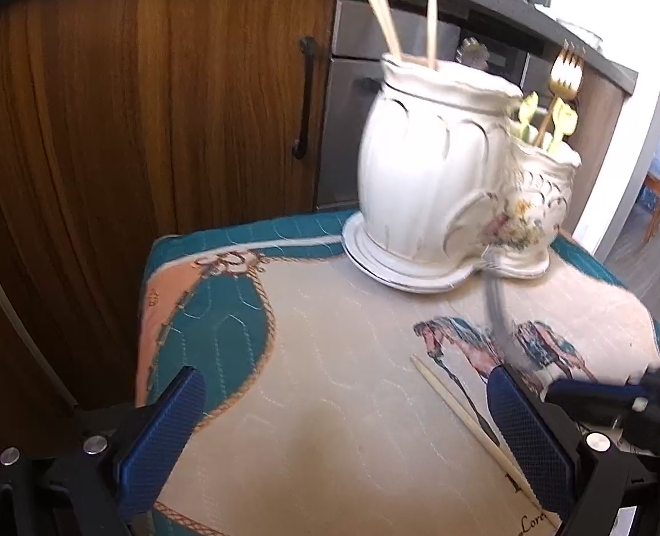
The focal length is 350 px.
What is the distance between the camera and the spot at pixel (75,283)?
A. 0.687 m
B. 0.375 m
B
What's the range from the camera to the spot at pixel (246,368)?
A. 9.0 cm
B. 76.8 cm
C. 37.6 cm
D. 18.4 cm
D
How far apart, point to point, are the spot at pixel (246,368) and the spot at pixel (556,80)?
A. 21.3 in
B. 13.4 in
B
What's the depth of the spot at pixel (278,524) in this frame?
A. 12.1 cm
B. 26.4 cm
A
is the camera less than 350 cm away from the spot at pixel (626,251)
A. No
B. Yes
B
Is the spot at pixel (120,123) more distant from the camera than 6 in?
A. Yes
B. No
A
